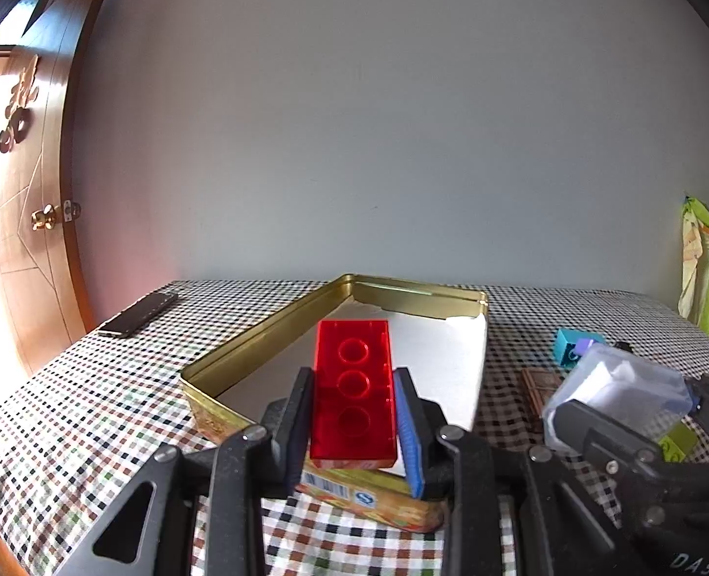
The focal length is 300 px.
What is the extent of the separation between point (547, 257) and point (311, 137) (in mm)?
468

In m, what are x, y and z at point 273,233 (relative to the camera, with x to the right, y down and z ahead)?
(-0.141, -0.095, 0.499)

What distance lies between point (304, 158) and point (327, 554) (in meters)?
0.495

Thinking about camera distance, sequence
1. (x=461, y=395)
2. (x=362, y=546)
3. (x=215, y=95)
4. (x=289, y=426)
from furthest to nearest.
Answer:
(x=215, y=95) → (x=461, y=395) → (x=362, y=546) → (x=289, y=426)

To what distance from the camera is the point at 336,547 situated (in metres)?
0.100

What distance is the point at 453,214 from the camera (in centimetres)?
46.0

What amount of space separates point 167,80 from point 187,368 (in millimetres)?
598

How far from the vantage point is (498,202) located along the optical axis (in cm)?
45.4

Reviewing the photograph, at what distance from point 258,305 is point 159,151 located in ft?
1.323

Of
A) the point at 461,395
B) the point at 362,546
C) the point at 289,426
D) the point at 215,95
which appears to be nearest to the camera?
the point at 289,426

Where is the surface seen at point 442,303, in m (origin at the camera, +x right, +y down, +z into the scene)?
(0.098, 0.017, 0.321)

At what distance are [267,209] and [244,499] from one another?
0.492 m

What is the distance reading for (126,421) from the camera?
16.8 cm

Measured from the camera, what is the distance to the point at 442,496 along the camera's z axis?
0.203ft

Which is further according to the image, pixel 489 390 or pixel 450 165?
pixel 450 165

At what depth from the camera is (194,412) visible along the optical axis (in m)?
0.162

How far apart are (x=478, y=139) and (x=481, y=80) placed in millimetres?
118

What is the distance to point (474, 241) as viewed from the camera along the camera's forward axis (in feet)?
1.559

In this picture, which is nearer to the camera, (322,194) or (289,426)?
(289,426)

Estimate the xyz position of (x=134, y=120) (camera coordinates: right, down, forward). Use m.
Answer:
(-0.478, -0.374, 0.440)

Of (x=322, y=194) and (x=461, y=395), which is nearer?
(x=461, y=395)

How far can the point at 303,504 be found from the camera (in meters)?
0.126

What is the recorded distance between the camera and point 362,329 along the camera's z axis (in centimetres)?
12.8
